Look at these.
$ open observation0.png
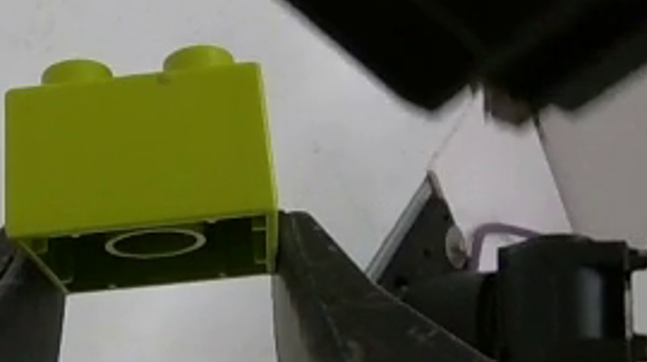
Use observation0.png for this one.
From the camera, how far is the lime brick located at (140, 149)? Depth: 12.6 centimetres.
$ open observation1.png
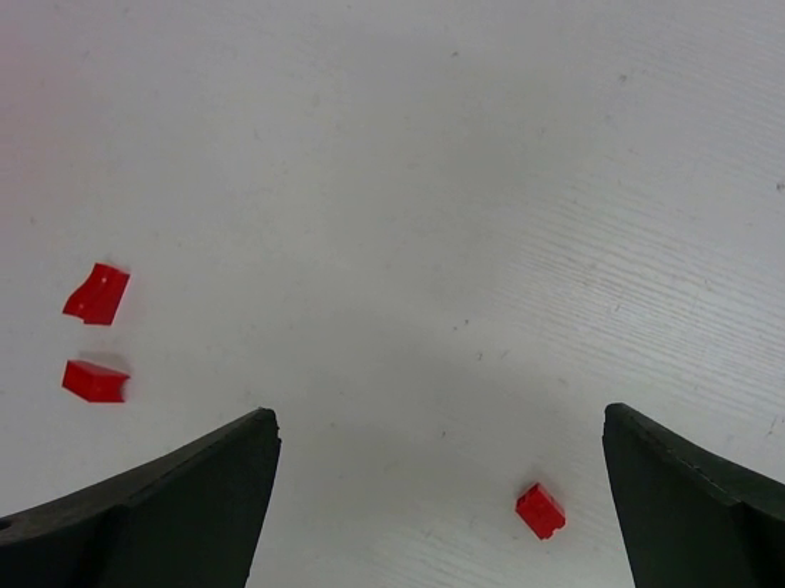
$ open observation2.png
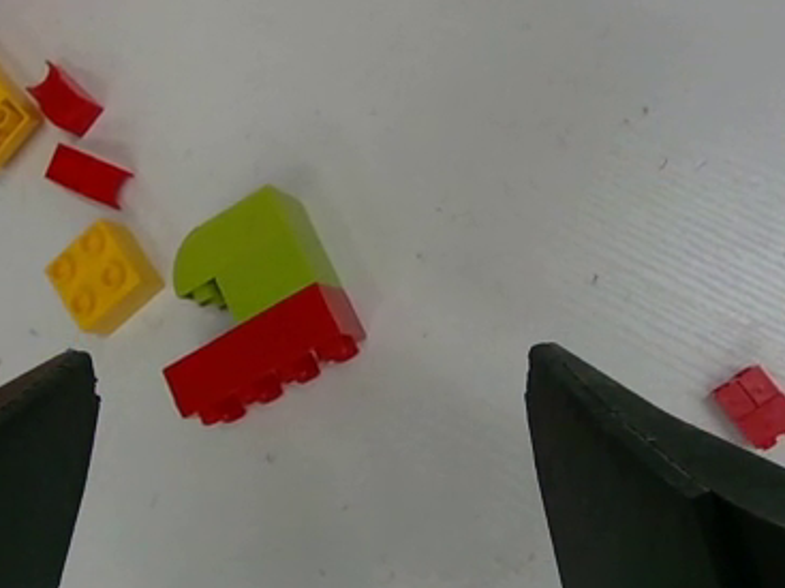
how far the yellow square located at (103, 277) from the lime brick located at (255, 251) Roughly 6.8 centimetres.
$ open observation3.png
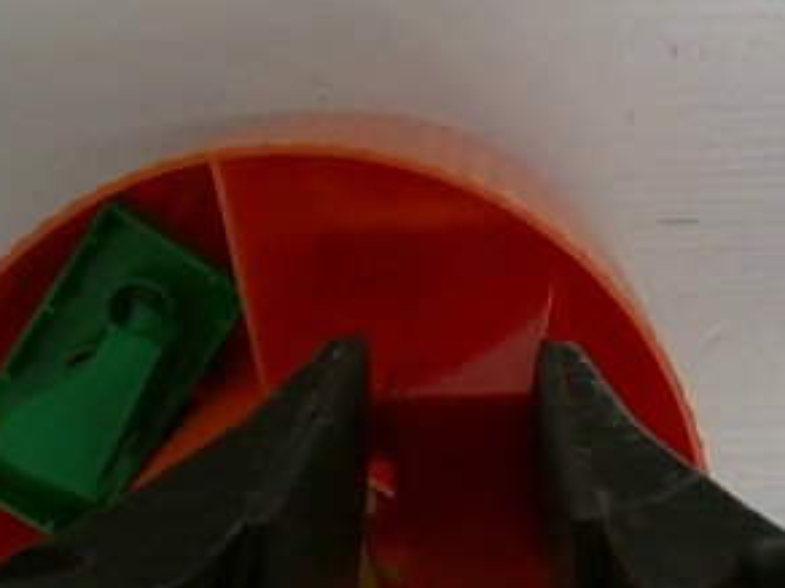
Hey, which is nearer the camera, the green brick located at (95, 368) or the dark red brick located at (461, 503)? The nearer one is the dark red brick.
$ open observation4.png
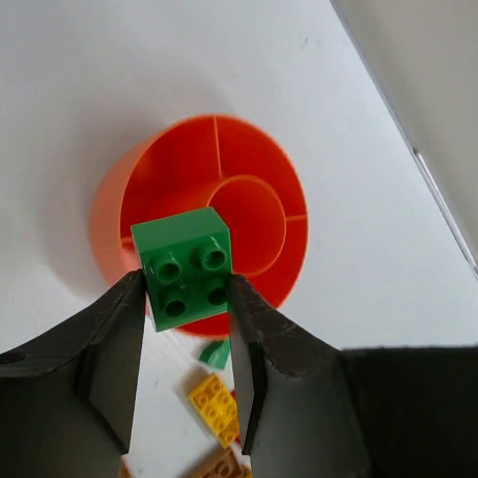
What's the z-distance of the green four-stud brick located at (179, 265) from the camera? Its depth is about 13.8 centimetres.
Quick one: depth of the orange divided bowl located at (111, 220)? Roughly 25.2 centimetres.
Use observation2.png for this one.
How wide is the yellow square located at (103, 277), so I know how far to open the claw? About 3.7 centimetres, judging by the image.
